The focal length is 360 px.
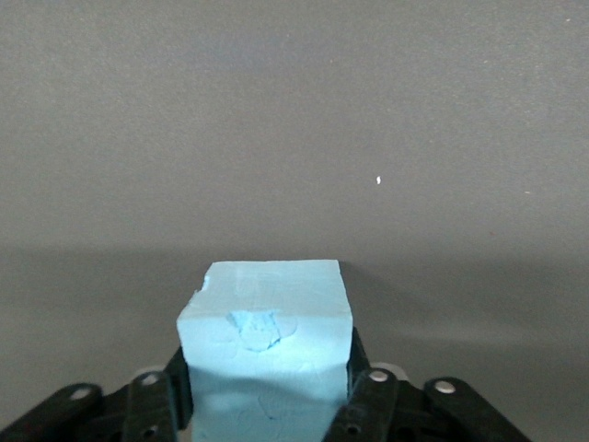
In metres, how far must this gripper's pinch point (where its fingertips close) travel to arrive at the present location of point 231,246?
0.061

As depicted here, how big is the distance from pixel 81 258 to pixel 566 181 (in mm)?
256

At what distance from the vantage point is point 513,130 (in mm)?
175

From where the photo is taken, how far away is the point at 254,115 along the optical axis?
17.8cm

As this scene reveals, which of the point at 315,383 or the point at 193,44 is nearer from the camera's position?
the point at 315,383

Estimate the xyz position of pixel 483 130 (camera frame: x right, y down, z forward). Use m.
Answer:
(0.092, -0.047, 0.175)

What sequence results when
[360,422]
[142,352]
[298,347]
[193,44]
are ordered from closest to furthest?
[360,422] < [298,347] < [193,44] < [142,352]

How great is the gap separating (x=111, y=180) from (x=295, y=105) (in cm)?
10.3

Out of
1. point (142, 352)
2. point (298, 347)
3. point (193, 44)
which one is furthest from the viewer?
point (142, 352)

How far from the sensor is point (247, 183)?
0.183m

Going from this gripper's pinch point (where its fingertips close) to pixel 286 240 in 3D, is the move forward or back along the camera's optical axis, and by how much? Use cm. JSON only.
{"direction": "forward", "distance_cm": 2.3}

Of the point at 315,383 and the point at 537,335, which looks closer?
the point at 315,383

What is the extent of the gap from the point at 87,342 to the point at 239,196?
119 mm

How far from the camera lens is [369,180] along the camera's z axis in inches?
7.12

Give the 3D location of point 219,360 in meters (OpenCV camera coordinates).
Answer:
(-0.028, 0.048, 0.127)

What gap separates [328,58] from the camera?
0.567ft

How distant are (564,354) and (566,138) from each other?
11.4 cm

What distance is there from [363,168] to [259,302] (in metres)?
0.088

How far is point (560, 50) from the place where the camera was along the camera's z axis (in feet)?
0.554

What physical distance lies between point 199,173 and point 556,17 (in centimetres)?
18.7

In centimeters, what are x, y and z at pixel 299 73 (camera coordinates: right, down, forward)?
(0.1, -7.4, 17.4)

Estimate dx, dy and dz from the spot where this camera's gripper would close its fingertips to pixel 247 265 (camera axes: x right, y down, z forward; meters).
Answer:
(-0.014, -0.042, 0.010)

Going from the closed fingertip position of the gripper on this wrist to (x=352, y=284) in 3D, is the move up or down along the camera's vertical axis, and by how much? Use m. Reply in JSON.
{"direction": "up", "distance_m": 0.031}

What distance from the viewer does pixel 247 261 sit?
17.9 centimetres

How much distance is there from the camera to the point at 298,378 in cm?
13.0

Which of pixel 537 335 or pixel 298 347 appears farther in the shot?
pixel 537 335

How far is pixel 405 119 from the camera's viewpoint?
0.577 ft
